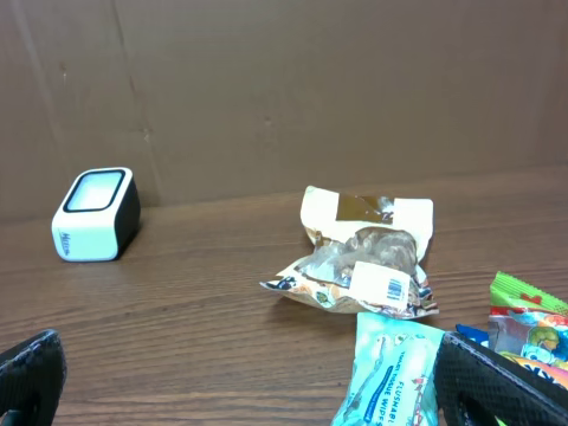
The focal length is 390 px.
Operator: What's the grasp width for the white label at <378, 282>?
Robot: approximately 48mm
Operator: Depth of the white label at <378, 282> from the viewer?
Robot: approximately 347mm
